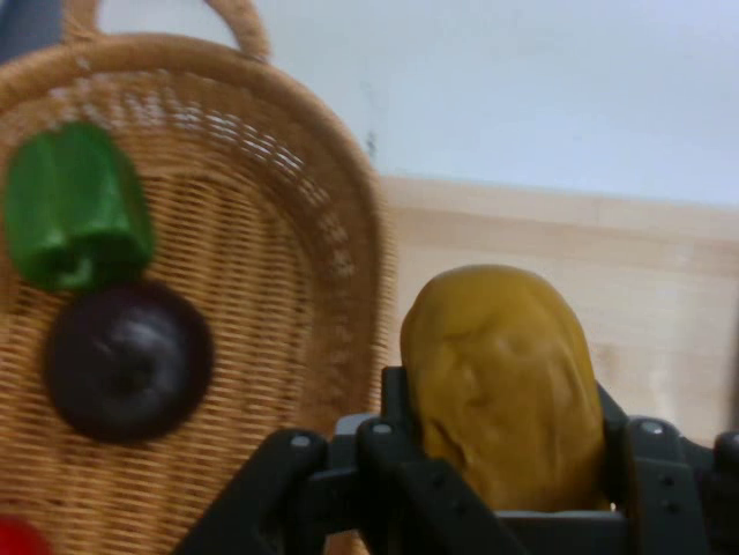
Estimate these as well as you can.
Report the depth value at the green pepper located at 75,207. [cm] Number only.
35.0
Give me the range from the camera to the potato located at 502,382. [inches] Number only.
5.6
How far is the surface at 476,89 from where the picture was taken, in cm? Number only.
46.3
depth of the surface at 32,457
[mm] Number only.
372
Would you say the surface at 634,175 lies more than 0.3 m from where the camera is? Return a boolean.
True
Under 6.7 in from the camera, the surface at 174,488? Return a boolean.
False
